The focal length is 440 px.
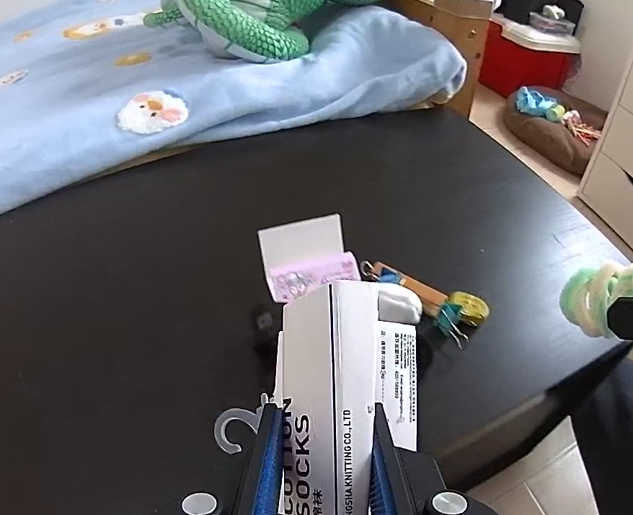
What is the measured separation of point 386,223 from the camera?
0.389 m

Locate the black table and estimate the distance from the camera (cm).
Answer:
(145, 299), 32.2 cm

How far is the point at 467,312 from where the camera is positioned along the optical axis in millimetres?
299

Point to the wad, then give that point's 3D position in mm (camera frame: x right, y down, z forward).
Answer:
(599, 292), at (115, 11, 154)

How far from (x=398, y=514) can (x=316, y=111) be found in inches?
19.62

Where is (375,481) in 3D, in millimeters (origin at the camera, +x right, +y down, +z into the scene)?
(13, 48, 87)

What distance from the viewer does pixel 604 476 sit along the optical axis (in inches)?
13.43

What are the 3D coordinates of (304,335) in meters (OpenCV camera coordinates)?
(-0.003, 0.020, 0.112)

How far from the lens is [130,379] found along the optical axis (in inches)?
10.72

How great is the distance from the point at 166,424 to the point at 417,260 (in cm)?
22.9

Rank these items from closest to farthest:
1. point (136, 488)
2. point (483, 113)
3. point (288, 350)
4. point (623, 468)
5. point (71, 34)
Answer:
point (288, 350) → point (136, 488) → point (623, 468) → point (71, 34) → point (483, 113)

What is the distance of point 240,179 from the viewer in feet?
1.427

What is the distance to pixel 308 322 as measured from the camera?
0.112 metres

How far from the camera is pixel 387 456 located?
0.087m

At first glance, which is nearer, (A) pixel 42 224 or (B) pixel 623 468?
(B) pixel 623 468

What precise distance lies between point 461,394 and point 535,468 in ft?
1.531

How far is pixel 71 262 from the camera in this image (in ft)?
1.155

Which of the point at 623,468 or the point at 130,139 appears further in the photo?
the point at 130,139

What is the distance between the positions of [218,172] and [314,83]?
0.176 metres
